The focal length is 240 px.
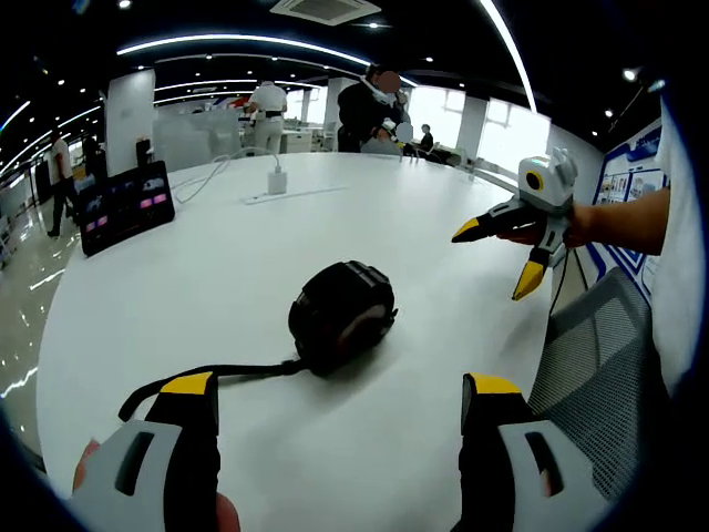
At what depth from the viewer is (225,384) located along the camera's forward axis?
16.0cm

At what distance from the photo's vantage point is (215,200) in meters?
0.482

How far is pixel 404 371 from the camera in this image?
0.658 feet

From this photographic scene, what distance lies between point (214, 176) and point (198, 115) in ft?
1.580

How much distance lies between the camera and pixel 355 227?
43.3 cm

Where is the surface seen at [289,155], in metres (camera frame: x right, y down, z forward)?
(-0.297, -0.572, 1.047)

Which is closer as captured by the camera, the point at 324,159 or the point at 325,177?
the point at 325,177

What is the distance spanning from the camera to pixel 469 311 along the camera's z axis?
0.937ft

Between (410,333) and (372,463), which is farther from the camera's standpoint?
(410,333)

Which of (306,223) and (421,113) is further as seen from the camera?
(421,113)

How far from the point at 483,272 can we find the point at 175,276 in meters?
0.492

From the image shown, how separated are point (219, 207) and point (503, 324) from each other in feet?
1.879

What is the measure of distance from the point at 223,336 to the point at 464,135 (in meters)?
6.015

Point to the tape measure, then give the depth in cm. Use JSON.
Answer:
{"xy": [342, 314], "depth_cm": 15.1}

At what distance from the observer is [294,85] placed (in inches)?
205.49

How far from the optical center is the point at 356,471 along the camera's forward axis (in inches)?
4.77

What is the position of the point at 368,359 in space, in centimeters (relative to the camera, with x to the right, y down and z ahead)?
(1.8, 8.4, 20.8)

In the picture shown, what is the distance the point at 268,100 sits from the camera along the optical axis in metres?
2.018

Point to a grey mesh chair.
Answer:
[605,365]
